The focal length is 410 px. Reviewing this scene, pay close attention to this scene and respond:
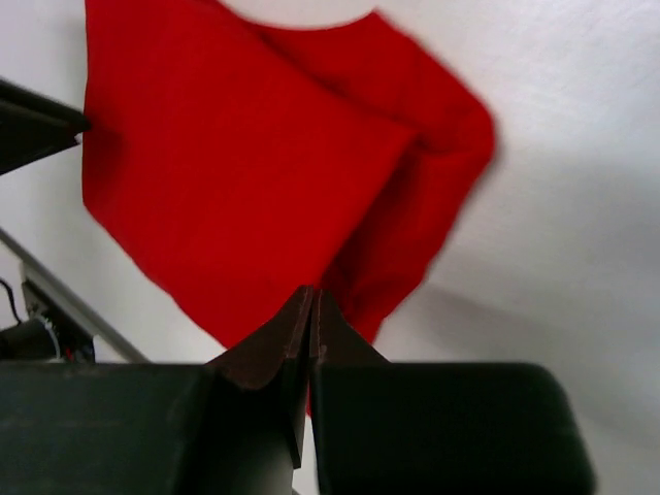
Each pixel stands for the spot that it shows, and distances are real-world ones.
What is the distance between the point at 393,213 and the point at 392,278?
0.117ft

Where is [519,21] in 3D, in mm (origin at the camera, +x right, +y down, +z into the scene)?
(70, -86, 147)

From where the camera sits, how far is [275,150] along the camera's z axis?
206 millimetres

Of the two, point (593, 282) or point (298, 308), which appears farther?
point (593, 282)

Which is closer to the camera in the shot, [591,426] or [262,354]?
[262,354]

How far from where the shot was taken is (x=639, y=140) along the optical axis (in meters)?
0.14

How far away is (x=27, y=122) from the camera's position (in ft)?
0.83

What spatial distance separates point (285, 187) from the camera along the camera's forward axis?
0.21 metres

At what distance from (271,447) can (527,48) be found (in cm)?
15.9

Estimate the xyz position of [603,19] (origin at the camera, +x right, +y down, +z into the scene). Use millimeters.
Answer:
(91, -78, 134)

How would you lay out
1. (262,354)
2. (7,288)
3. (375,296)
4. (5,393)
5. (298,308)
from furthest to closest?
(7,288) → (375,296) → (298,308) → (262,354) → (5,393)

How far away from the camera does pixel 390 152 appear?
173 mm

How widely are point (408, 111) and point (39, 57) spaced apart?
1.258 ft

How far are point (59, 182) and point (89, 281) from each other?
114mm

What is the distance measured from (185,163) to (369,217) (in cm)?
12.6

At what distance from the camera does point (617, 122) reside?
0.14 metres

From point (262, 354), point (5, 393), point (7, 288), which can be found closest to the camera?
point (5, 393)

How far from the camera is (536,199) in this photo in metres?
0.16

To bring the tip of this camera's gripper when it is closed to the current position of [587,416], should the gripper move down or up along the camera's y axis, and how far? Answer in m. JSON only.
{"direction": "down", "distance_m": 0.054}

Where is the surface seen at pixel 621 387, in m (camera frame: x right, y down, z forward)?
(0.118, 0.054, 0.162)

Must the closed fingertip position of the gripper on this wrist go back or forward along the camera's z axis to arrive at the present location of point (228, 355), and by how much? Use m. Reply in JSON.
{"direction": "back", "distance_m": 0.064}

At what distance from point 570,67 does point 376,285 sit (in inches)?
4.91

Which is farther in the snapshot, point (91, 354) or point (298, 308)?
point (91, 354)

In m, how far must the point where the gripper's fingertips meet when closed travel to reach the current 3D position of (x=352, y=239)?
0.07

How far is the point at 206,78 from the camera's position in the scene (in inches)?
8.56

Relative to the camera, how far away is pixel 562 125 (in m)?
0.15

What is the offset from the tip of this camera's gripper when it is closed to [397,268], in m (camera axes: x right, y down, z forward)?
(0.040, -0.009, 0.053)
